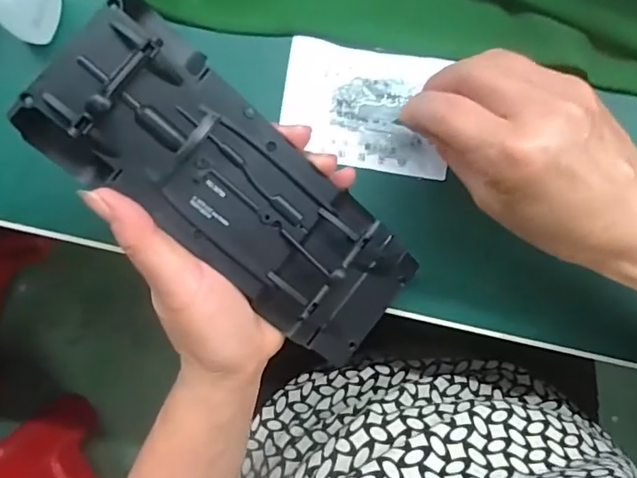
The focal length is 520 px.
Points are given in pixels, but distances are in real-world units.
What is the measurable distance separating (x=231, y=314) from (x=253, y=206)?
5.2 cm

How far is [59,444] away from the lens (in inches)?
34.87

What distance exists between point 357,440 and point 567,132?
0.21 m

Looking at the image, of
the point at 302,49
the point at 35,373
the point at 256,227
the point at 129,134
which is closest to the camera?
the point at 129,134

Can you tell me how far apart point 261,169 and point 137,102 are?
0.197 feet

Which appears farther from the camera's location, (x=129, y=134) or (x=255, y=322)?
(x=255, y=322)

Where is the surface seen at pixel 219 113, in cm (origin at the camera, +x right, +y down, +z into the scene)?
(-4.4, -5.6, 23.2)

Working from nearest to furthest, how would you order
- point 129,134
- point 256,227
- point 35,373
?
point 129,134, point 256,227, point 35,373

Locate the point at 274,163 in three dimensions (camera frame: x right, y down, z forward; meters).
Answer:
(-0.021, -0.035, 0.245)

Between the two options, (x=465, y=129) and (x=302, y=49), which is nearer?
(x=465, y=129)

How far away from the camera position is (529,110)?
0.715 ft

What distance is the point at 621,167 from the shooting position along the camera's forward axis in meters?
0.23

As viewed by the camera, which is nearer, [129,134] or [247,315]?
[129,134]

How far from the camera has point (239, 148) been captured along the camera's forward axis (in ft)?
0.78

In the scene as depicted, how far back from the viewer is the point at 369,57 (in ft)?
1.00

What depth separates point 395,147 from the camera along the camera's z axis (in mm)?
305

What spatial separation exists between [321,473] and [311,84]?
8.97 inches

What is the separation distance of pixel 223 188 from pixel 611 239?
0.17 meters

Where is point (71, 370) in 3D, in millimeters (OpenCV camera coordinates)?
(-507, 269, 1074)

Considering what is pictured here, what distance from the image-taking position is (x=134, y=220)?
218 millimetres

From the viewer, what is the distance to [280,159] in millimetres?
246

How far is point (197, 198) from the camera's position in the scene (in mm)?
234

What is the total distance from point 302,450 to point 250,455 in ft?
0.20
